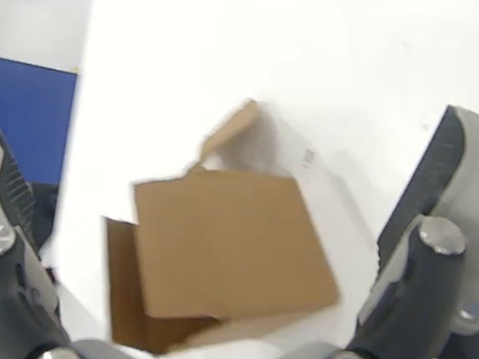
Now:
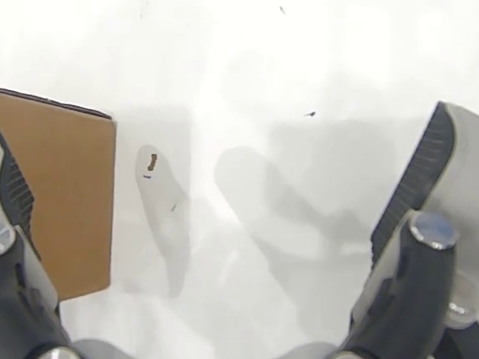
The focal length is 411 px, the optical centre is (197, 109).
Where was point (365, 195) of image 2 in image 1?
hidden
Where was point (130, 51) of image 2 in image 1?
[294, 72]
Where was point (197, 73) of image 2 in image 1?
[343, 89]
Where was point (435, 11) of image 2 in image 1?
out of view
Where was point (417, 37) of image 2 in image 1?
out of view
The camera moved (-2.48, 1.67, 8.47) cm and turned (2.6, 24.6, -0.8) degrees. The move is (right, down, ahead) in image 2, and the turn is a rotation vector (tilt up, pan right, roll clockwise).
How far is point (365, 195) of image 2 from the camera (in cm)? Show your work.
In image 1: hidden, so can't triangulate
Depth ≈ 14.1 cm
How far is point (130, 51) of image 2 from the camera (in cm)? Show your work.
In image 1: (294, 72)
Lens distortion: small
Corrected for the turn = (294, 72) rotated by (-2.6, -24.6, 0.8) degrees = (115, 91)
Disparity in y = 91 − 51 = 40 px
Pixels from centre = 91 − 109 = -18 px
Depth = (focal length × move down − pixels from centre × move ahead) ÷ disparity = (411 × 1.67 − (-18) × 8.47) ÷ 40 = (686.37 − (-152.46)) ÷ 40 = 838.83 ÷ 40 = 21.0 cm
